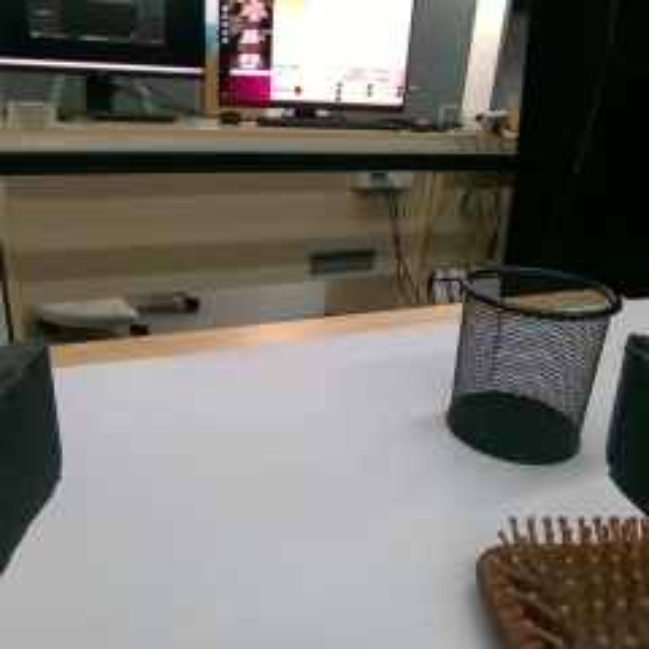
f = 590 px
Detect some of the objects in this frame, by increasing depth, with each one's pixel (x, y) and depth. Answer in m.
1. black mesh pen holder: [531, 339], 0.327 m
2. white power socket: [369, 179], 1.656 m
3. computer monitor: [309, 58], 1.804 m

